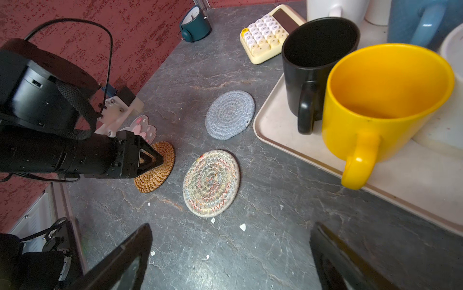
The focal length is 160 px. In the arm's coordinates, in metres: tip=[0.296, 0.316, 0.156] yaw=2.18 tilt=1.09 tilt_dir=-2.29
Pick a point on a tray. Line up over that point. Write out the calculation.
Tray: at (272, 126)
Spot straight below the gripper: (274, 243)
Offset right in the image ~ 0.023 m
Offset up in the image ~ 0.161 m
Image right, in the arm's axes = (cos(yaw), sin(yaw)) = (cos(2.18), sin(2.18)) = (-0.572, 0.820)
Image up, in the arm's axes = (-sin(yaw), cos(yaw)) = (-0.820, -0.572)
Move = offset right * image right + offset up * image up = 0.023 * (-0.572, 0.820) + 0.161 * (-0.820, -0.572) = (-0.145, -0.073) m
Goal = tip + move = (0.296, 0.316) + (-0.145, -0.073) = (0.151, 0.243) m
Distance to move = sqrt((-0.145)**2 + (-0.073)**2) = 0.162 m
Lined up already (within 0.02 m)? 0.162 >= 0.02, so no
